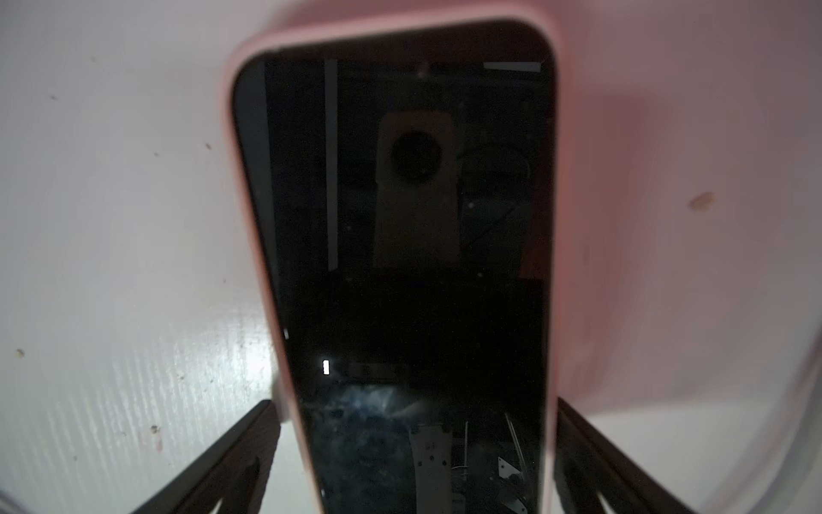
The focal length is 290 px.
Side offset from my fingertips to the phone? left by 6 mm
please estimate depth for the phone 67 mm
